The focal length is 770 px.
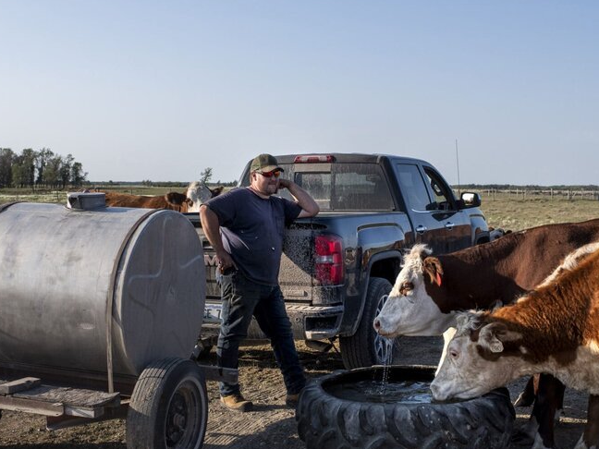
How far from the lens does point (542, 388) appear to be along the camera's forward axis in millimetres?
5447

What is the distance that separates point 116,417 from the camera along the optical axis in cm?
486

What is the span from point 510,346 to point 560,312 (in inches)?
15.9

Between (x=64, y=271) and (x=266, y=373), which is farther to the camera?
(x=266, y=373)

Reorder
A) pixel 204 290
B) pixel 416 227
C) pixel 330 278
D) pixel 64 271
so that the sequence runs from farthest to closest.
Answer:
pixel 416 227, pixel 330 278, pixel 204 290, pixel 64 271

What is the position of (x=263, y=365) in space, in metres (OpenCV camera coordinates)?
(-0.39, 1.54, 8.41)

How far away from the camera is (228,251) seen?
6165 mm

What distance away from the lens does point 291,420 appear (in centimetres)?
617

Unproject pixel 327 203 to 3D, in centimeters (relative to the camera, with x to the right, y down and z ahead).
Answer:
(32, -24, 875)

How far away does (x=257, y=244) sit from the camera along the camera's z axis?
19.9ft

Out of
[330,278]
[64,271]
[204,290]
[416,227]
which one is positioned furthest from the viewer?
[416,227]

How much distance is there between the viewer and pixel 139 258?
4.84 meters

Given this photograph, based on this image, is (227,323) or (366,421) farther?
(227,323)

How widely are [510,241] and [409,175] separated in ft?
8.08

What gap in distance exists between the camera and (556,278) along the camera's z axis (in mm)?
5272

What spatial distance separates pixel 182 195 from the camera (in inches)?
629

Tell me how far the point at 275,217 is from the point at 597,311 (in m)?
2.66

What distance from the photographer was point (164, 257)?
5.14 metres

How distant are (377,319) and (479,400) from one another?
61.6 inches

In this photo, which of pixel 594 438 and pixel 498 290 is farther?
pixel 498 290

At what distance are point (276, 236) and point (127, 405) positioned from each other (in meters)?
1.90

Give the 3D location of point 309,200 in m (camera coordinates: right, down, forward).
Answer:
(0.09, -0.21, 6.76)

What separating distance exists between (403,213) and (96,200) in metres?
3.95
